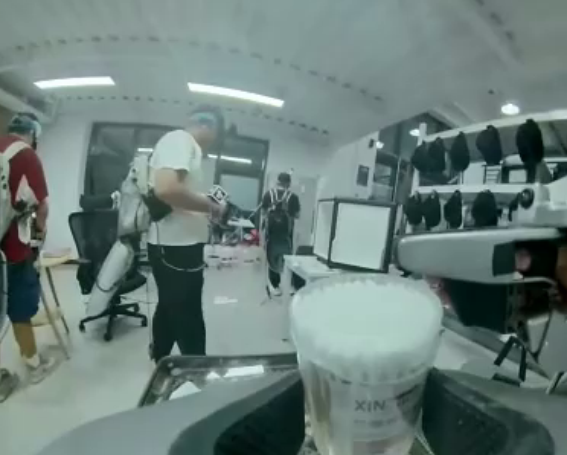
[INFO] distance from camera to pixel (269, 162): 478 centimeters
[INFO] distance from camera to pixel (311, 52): 232 centimeters
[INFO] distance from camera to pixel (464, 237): 11 centimeters
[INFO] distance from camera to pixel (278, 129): 474 centimeters
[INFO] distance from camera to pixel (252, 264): 444 centimeters
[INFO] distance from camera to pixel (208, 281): 360 centimeters
